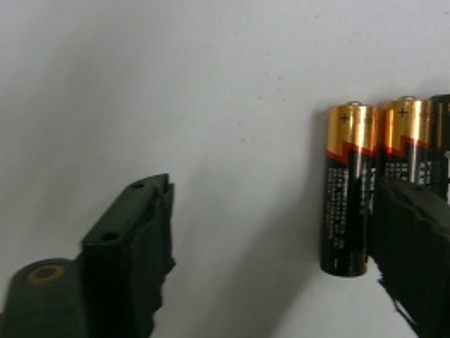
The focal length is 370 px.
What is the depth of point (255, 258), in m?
0.119
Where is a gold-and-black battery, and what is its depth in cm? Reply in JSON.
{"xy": [406, 112], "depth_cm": 10.6}
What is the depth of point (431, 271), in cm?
7.2
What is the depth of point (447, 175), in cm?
10.8
